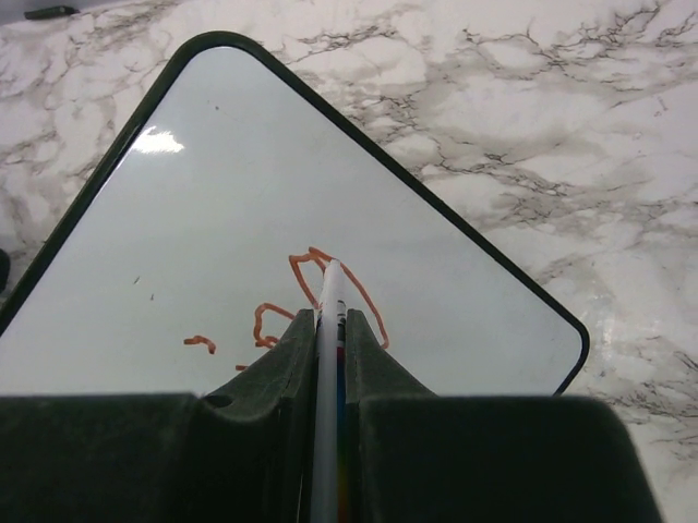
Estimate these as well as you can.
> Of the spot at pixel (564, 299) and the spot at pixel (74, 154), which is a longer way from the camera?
The spot at pixel (74, 154)
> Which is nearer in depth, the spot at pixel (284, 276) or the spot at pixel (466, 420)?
The spot at pixel (466, 420)
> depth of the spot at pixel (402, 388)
84mm
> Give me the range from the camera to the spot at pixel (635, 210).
313mm
